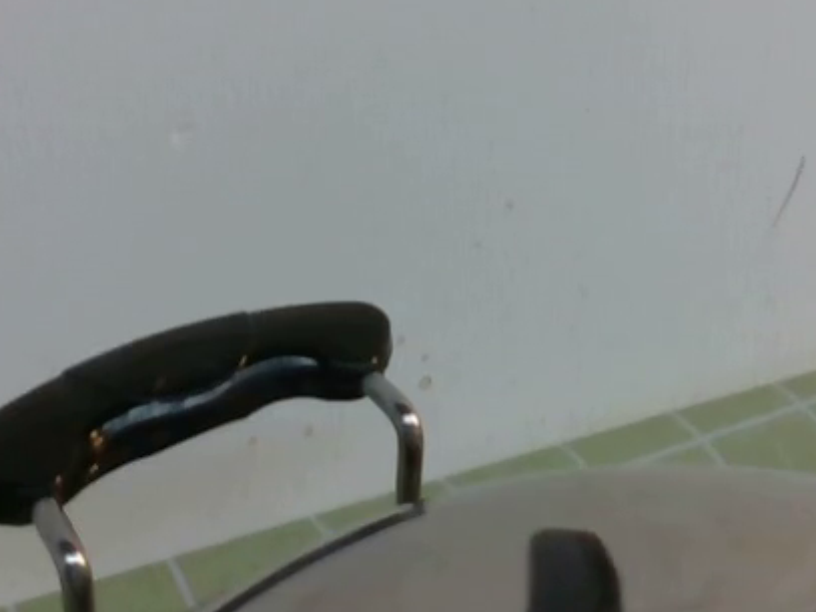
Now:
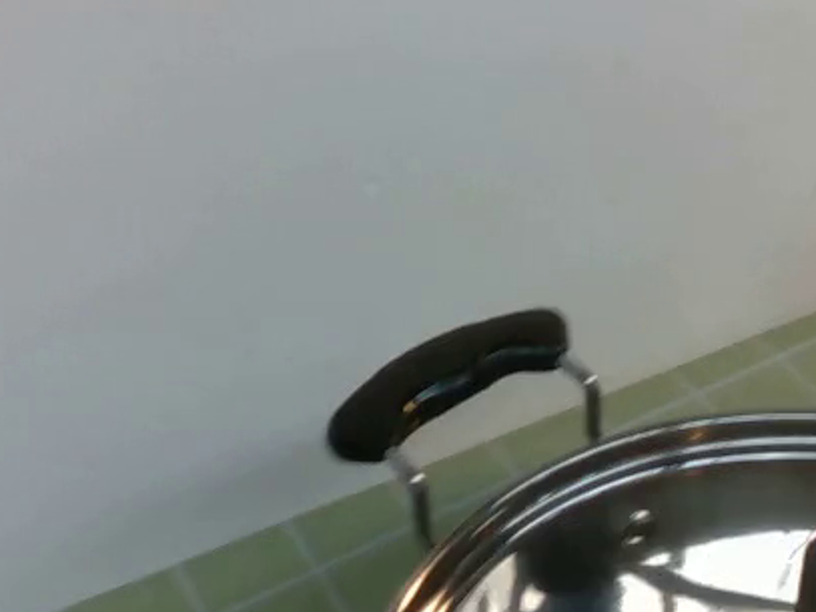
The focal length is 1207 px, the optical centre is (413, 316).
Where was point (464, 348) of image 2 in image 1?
[211, 350]
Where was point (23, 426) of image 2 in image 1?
out of view
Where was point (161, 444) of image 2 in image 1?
out of view
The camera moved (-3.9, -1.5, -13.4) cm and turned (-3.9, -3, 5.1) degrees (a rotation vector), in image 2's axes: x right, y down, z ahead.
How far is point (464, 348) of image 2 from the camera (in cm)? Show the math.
Same point in image 1: (211, 350)
Lens distortion: small
With the camera's turn undone = (211, 350) rotated by (3.9, 3, -5.1) degrees = (276, 283)
Parallax in x = 276 − 464 = -188 px
Pixels from centre = 276 − 413 = -137 px
Depth = (focal length × move right − pixels from centre × move ahead) / parallax = (1207 × (-3.9) − (-137) × (-13.4)) / (-188) = (-4707.3 − 1835.8) / (-188) = -6543.1 / (-188) = 34.8 cm
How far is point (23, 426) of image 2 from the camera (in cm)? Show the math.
Same point in image 1: out of view, so can't triangulate
Depth by eye ≈ 44.7 cm
